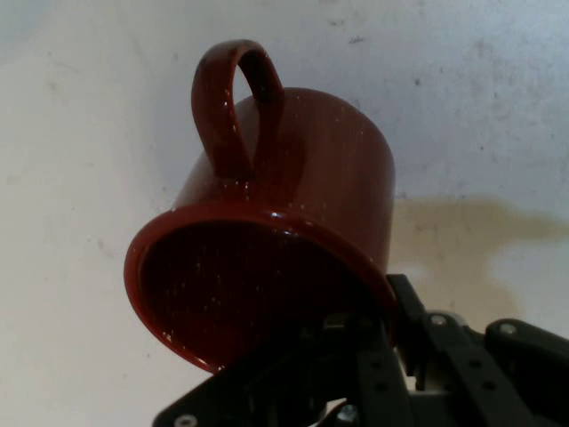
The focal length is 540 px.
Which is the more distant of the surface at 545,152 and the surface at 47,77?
Of the surface at 545,152 and the surface at 47,77, the camera is farther from the surface at 47,77.
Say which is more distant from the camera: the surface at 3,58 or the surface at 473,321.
Between the surface at 3,58 and the surface at 473,321, the object deeper in the scene is the surface at 3,58.
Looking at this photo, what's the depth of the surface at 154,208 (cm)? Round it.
Along the camera's viewing axis, the surface at 154,208 is 32 cm out.
